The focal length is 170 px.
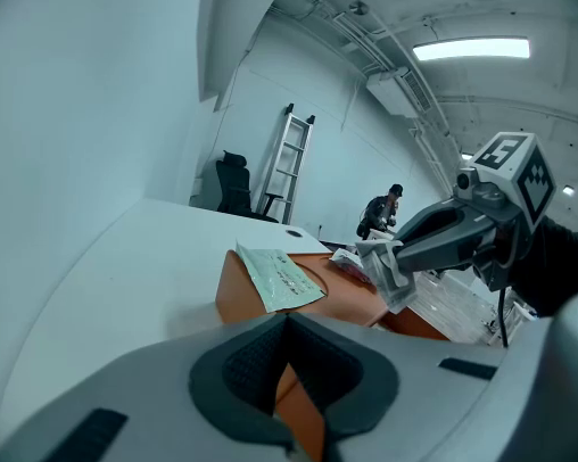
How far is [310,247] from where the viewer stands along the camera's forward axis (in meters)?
0.559

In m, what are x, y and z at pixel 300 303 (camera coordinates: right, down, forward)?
(0.012, 0.070, 0.157)

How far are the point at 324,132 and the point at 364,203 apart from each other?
171.6 cm

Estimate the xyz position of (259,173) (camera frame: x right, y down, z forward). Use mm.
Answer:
(-405, -806, 2309)

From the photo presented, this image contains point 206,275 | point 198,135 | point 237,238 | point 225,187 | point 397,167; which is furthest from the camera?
point 397,167

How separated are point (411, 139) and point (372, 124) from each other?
5.172ft

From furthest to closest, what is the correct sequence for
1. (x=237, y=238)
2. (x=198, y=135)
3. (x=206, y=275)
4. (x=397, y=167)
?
1. (x=397, y=167)
2. (x=198, y=135)
3. (x=237, y=238)
4. (x=206, y=275)

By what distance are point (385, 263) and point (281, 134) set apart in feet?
7.874

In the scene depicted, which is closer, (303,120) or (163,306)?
(163,306)

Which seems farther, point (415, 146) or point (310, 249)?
point (415, 146)

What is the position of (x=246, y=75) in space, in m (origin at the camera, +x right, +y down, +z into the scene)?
(-0.540, -1.990, 1.710)

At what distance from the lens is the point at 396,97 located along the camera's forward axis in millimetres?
2161

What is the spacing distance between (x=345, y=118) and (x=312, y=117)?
2.369 feet

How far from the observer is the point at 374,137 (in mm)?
2933

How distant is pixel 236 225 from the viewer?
1.670 feet

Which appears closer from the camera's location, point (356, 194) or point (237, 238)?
point (237, 238)

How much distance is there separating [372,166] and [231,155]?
9.007ft

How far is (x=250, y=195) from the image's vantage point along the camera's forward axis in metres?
2.366

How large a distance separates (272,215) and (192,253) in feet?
7.601

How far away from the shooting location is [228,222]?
51.2cm

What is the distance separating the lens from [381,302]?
0.211 meters

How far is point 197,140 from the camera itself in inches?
49.60

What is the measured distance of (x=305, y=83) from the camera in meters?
2.054
